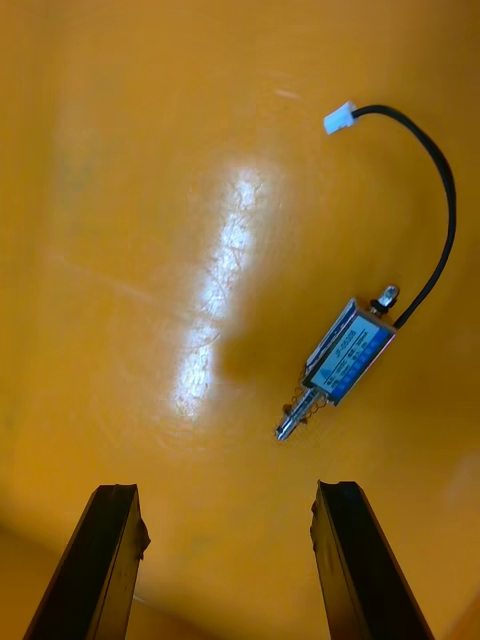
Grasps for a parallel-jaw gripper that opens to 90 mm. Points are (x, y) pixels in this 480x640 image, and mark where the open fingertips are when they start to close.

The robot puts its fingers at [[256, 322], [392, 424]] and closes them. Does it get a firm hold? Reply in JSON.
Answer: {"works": true}

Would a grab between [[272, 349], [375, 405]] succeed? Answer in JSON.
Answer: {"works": true}

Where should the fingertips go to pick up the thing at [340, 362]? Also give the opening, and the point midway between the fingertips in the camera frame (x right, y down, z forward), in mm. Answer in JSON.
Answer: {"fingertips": [[298, 312], [395, 378]], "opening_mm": 37, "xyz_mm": [36, 11, 123]}

